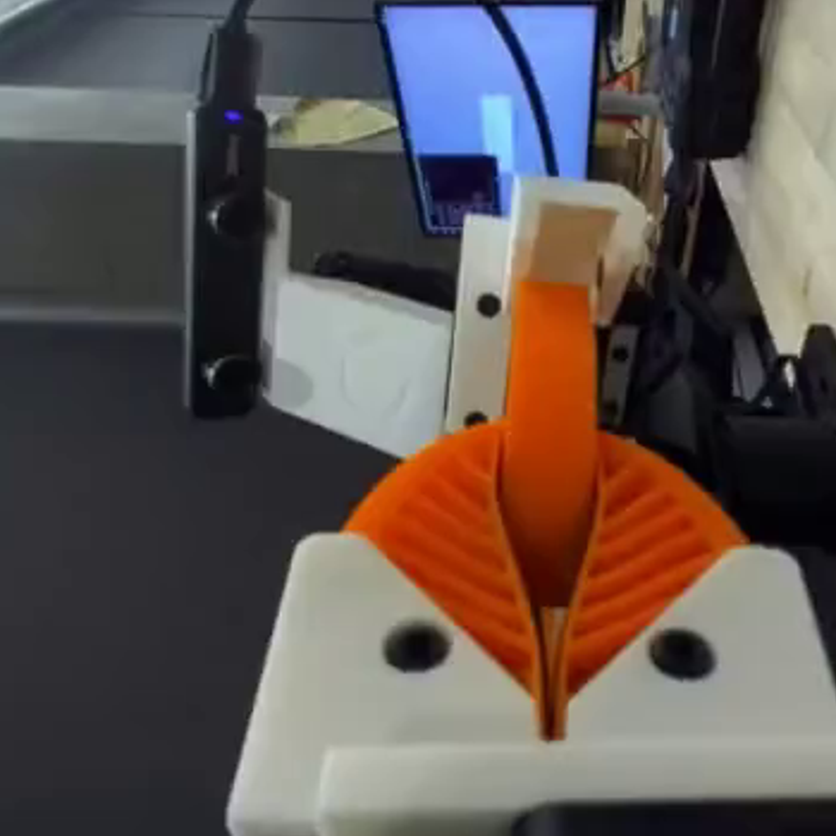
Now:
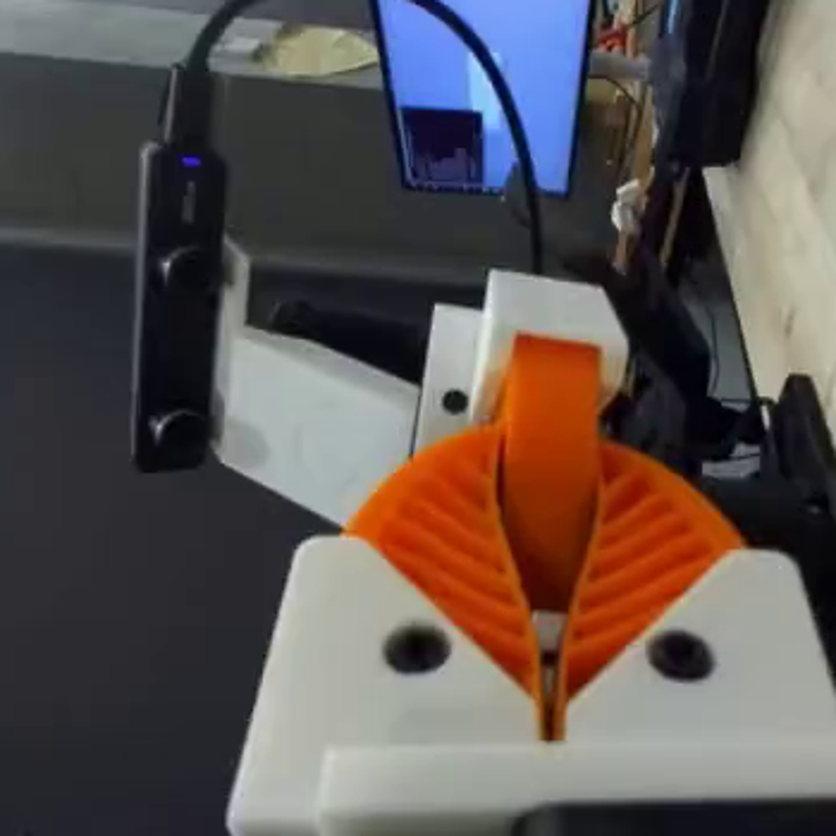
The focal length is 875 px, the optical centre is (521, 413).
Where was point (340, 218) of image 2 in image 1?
hidden
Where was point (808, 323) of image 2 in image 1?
[824, 277]
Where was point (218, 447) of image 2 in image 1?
[267, 392]
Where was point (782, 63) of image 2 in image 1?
[781, 49]
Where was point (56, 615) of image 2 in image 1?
[96, 680]
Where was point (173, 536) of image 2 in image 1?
[210, 596]
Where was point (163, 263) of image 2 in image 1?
[211, 215]
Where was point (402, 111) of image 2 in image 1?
[419, 159]
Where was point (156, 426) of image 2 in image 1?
[208, 372]
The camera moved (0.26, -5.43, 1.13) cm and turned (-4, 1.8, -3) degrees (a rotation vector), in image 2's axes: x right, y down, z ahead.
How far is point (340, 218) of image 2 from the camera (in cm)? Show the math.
Match in image 1: hidden, so can't triangulate
Depth ≈ 352.0 cm
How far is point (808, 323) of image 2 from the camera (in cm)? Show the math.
Match in image 1: (824, 277)
Lens distortion: small
With the camera's turn undone = (824, 277) rotated by (4, -1.8, 3) degrees = (805, 231)
Parallax in y = 231 - 323 = -92 px
Pixels from centre = 231 - 413 = -182 px
Depth = (focal length × move down - pixels from centre × move ahead) / parallax = (875 × (-5.43) - (-182) × 1.13) / (-92) = (-4751.25 - (-205.66)) / (-92) = -4545.59 / (-92) = 49.4 cm
